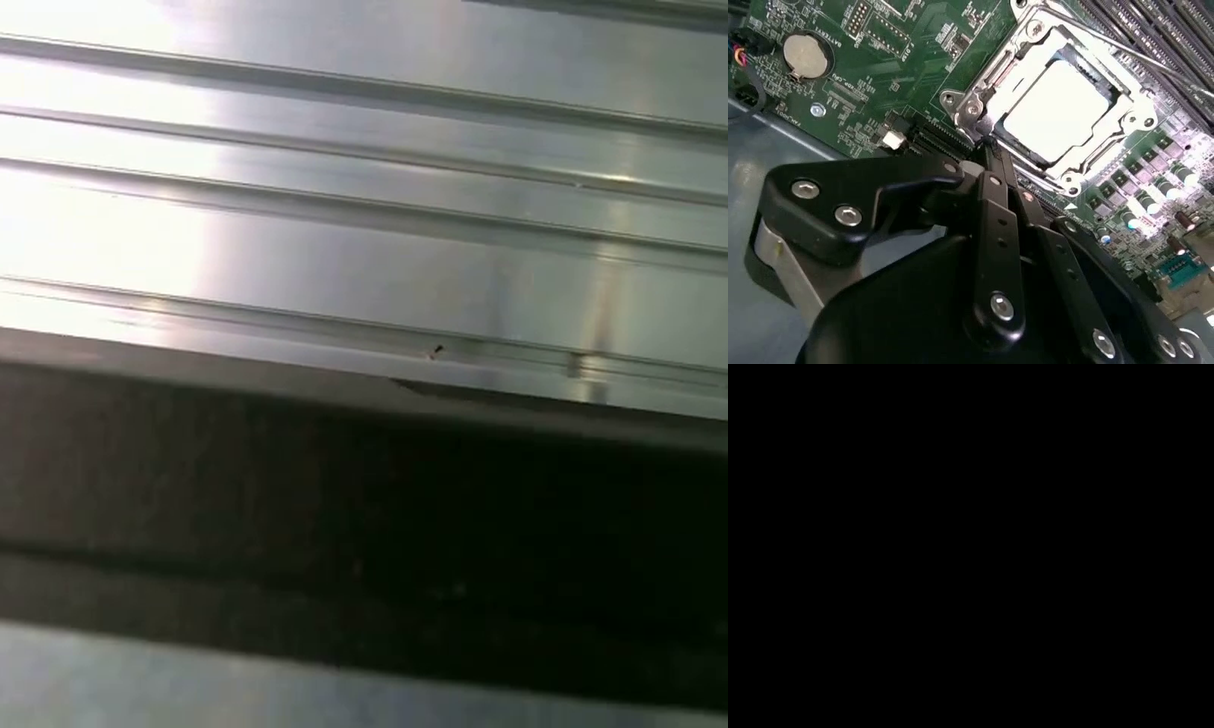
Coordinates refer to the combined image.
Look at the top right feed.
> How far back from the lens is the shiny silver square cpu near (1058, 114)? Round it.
Roughly 15 cm from the viewpoint.
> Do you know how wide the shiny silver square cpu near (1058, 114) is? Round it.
4 cm
